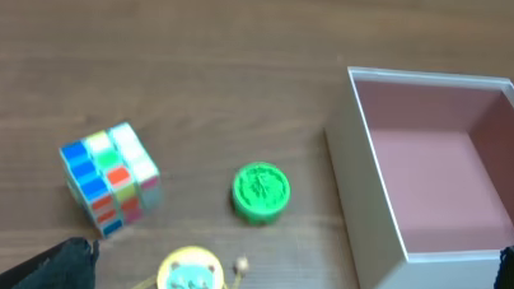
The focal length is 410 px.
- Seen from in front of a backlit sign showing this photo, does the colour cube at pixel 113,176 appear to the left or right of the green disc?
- Left
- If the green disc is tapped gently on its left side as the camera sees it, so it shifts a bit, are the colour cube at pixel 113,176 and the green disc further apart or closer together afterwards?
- Further apart
